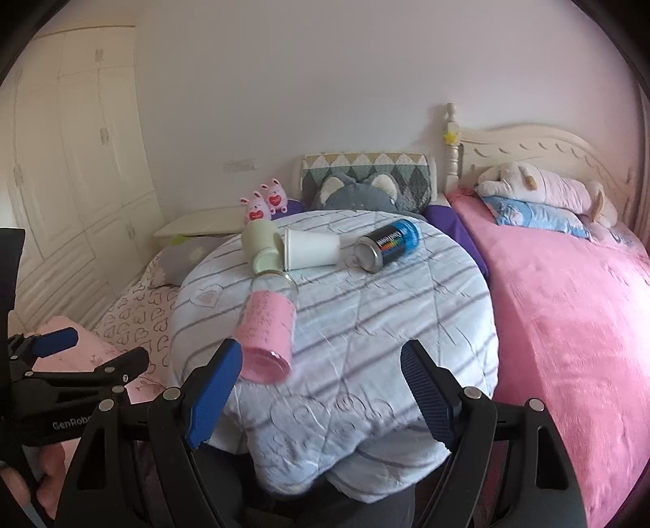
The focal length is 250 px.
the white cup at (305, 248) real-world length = 9.2 centimeters
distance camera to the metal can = 37.7 centimeters
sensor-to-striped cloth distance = 22.3 centimeters
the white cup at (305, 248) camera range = 40.6 centimeters
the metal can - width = 5.7 centimeters
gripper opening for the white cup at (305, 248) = 5.8 centimeters
